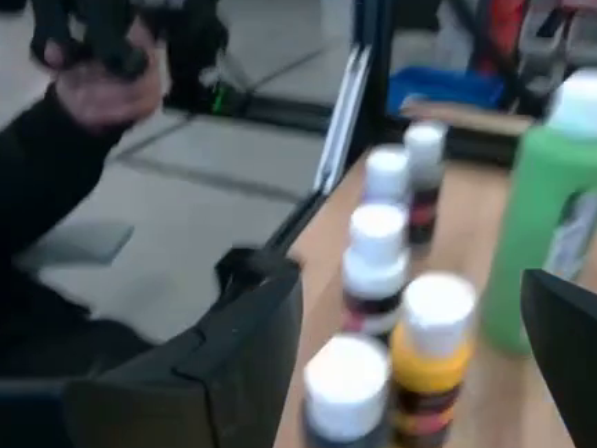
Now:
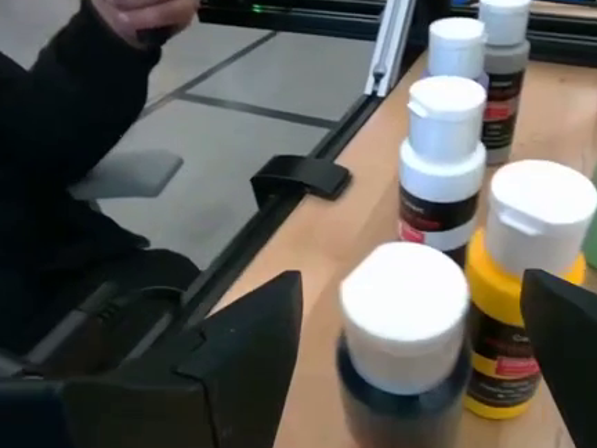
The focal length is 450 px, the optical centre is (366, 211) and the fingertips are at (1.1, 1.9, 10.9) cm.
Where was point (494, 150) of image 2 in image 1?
[420, 244]
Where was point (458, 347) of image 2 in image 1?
[381, 409]
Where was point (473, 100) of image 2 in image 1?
[397, 226]
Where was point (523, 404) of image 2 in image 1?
out of view
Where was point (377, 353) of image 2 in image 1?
[329, 411]
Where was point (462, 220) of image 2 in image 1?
[391, 307]
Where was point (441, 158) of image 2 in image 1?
[373, 266]
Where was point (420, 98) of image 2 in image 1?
[359, 223]
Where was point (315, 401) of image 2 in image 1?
out of view
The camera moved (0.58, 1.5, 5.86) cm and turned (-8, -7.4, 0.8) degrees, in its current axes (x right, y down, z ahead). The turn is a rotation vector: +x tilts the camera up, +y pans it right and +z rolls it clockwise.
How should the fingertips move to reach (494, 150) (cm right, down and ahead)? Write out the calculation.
In image 1: (420, 244)
Lens distortion: small
With the camera's turn undone = (420, 244) rotated by (8, 7.4, -0.8) degrees = (480, 180)
Disparity in y = 180 - 150 = 30 px
Pixels from centre = 180 - 211 = -31 px
Depth = (focal length · move down - pixels from centre · move ahead) / disparity = (450 · 1.5 - (-31) · 5.86) / 30 = (675 - (-181.66)) / 30 = 856.66 / 30 = 28.6 cm
Right of the camera = (x - centre x) · depth / focal length = (494 - 366) · 28.6 / 450 = 8.1 cm
Down from the camera = (y - centre y) · depth / focal length = (150 - 211) · 28.6 / 450 = -3.9 cm
From the fingertips = (right, down, depth) - fingertips = (8.1, -3.9, 28.6) - (1.1, 1.9, 10.9) = (7.0, -5.8, 17.7) cm
Between the fingers? no
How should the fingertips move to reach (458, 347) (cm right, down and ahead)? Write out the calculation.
In image 1: (381, 409)
Lens distortion: small
With the camera's turn undone = (381, 409) rotated by (8, 7.4, -0.8) degrees = (440, 339)
Disparity in x = 440 - 458 = -18 px
Pixels from centre = 440 - 366 = 74 px
Depth = (focal length · move right - pixels from centre · move ahead) / disparity = (450 · 0.58 - 74 · 5.86) / (-18) = (261 - 433.64) / (-18) = -172.64 / (-18) = 9.6 cm
Right of the camera = (x - centre x) · depth / focal length = (458 - 366) · 9.6 / 450 = 2.0 cm
Down from the camera = (y - centre y) · depth / focal length = (347 - 211) · 9.6 / 450 = 2.9 cm
From the fingertips = (right, down, depth) - fingertips = (2.0, 2.9, 9.6) - (1.1, 1.9, 10.9) = (0.9, 1.0, -1.3) cm
Between the fingers? yes
